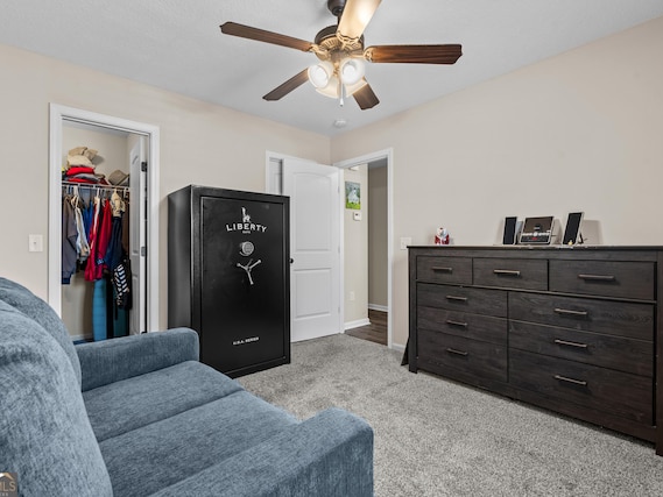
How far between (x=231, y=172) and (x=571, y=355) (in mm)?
3221

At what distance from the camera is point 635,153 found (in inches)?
92.6

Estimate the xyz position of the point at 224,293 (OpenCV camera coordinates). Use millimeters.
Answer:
(-897, 379, 2861)

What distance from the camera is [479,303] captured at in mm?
2652

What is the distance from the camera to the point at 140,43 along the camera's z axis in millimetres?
2410

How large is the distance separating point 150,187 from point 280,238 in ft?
4.05

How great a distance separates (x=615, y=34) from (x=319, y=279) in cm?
325

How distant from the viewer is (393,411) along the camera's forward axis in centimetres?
232

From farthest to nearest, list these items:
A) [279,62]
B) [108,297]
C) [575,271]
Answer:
[108,297] → [279,62] → [575,271]

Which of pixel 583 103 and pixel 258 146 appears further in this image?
pixel 258 146

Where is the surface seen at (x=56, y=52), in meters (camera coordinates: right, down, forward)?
(-2.04, -1.45, 2.49)

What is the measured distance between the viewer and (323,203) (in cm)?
424

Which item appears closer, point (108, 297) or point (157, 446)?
point (157, 446)

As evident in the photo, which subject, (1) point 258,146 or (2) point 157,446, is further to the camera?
(1) point 258,146

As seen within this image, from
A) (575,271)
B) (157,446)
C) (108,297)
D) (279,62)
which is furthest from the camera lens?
(108,297)

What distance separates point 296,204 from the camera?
4.00 meters

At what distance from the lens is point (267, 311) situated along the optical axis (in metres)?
3.13

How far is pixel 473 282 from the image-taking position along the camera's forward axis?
8.81ft

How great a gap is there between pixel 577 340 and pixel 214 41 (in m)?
3.08

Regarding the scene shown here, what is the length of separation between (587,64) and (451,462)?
277 centimetres

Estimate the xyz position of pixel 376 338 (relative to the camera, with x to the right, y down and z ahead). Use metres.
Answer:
(0.53, 1.07, 4.20)

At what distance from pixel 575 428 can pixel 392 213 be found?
2333 millimetres

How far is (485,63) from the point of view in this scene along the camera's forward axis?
278 cm
